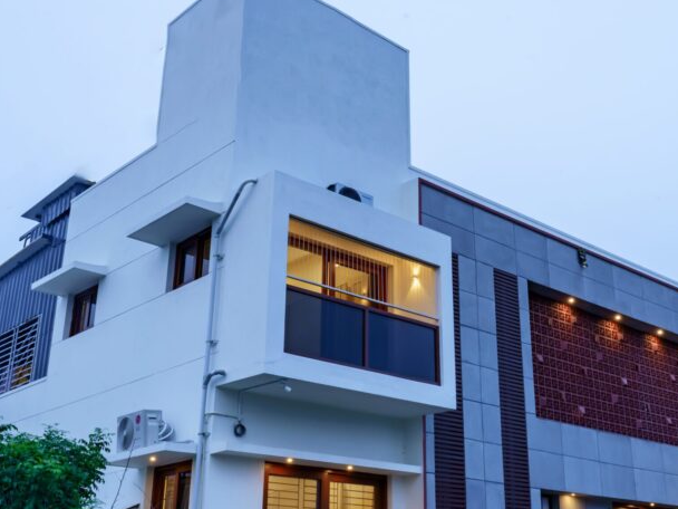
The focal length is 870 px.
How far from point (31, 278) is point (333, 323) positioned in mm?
9126

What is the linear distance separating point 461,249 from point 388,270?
207 cm

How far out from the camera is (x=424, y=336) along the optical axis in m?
13.0

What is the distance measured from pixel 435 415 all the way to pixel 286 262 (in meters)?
3.93

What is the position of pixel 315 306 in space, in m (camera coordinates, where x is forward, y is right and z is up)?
(11.91, -0.32, -0.70)

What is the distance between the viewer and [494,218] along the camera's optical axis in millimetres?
16106

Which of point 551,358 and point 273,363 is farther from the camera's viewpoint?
point 551,358

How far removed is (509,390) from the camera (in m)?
15.2

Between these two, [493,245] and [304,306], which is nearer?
[304,306]

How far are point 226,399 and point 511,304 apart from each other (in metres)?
6.25

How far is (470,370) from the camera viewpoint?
1456cm

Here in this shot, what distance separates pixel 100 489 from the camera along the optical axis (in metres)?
13.7

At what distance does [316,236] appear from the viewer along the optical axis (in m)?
12.6

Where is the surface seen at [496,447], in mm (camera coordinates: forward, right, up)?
(14499, 2647, -3223)

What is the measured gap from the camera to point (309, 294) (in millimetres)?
11893

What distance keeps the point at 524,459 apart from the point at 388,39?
8109mm

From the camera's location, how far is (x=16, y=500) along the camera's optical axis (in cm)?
869

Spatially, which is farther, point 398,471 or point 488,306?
point 488,306

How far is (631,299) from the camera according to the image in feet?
60.7

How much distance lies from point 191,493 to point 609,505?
9.09m

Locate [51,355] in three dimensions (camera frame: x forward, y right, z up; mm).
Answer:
(16185, -5138, -1812)
